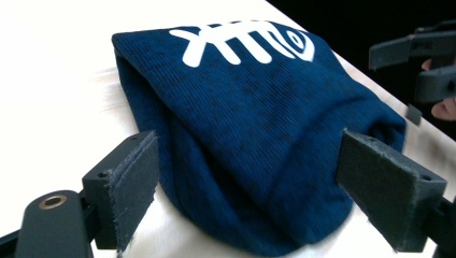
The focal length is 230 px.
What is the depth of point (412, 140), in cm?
28.0
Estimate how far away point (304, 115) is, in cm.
14.0
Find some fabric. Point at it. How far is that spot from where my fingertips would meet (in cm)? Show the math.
Where the fingertips would meet: at (247, 144), depth ~ 11.4 cm
Fabric: at (248, 99), depth ~ 14.1 cm
Ahead = object depth - fingertip depth = 14.1 - 11.4 = 2.7 cm
Right of the fingertips ~ 0.3 cm
Down from the fingertips ~ -2.5 cm
Total distance = sqrt(ahead**2 + right**2 + down**2) = sqrt(2.7**2 + 0.3**2 + (-2.5)**2) = 3.7 cm
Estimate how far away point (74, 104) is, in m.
0.147
